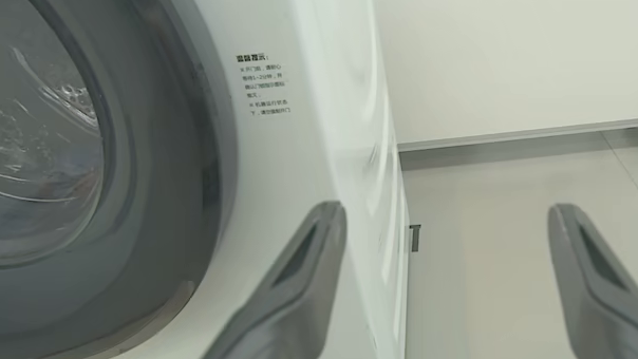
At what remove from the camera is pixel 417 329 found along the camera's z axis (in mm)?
714

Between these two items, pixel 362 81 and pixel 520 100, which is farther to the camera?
pixel 520 100

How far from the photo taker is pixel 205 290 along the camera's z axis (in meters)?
0.469

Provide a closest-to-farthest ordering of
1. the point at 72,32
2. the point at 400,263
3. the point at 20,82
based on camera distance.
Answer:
the point at 72,32 < the point at 20,82 < the point at 400,263

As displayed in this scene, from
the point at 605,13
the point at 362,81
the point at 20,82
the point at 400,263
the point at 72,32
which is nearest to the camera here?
the point at 72,32

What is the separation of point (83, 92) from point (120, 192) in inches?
3.25

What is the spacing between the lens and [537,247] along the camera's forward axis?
0.799m

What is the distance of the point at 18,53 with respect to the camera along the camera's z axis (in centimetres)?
41.9

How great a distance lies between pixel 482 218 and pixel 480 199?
0.193 ft

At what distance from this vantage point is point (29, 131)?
1.504 ft

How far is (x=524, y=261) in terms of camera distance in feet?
2.550

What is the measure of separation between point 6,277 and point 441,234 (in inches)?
24.15

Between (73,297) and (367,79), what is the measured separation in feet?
1.058

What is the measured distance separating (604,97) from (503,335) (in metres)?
0.557

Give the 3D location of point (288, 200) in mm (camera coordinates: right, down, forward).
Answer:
(-21, 16, 408)

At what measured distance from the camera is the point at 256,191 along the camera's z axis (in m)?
0.408

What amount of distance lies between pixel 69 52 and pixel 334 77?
17.1 centimetres

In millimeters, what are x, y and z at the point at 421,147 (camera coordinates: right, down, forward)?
(208, -65, 1047)

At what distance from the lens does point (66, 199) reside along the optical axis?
470 millimetres

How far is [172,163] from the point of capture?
372 mm

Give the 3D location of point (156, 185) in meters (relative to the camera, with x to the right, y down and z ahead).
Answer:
(-0.109, 0.004, 0.387)

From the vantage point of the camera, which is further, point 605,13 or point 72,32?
point 605,13
